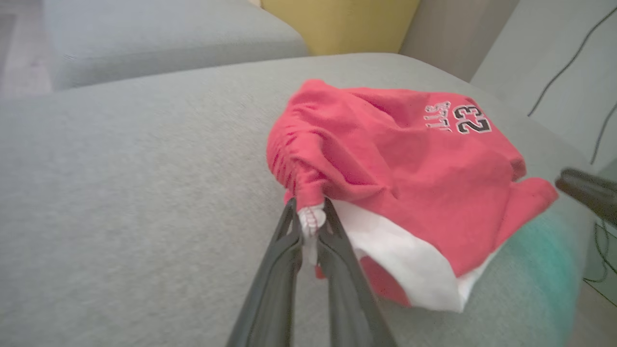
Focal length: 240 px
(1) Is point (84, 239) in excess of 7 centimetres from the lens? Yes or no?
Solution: Yes
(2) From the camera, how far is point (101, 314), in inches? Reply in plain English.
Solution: In this image, the depth of point (101, 314) is roughly 4.3 inches.
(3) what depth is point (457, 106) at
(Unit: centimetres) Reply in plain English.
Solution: From where the picture was taken, point (457, 106) is about 26.2 centimetres away.
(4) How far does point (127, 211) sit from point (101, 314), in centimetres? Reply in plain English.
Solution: The segment joining point (101, 314) and point (127, 211) has a length of 6.0 centimetres.
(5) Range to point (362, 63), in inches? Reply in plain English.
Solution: The z-distance from the camera to point (362, 63) is 16.6 inches.
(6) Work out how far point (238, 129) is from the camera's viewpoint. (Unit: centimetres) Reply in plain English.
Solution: The camera is separated from point (238, 129) by 21.6 centimetres.
